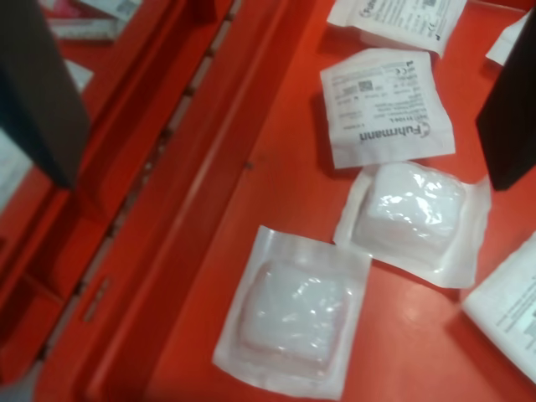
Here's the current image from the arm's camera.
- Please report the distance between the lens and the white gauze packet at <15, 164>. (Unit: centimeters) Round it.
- About 30 cm.
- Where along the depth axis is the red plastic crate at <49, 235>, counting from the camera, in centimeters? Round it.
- About 28 cm.
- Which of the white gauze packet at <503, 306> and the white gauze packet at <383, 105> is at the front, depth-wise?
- The white gauze packet at <503, 306>.
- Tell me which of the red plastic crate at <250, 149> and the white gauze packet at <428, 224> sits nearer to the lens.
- The white gauze packet.
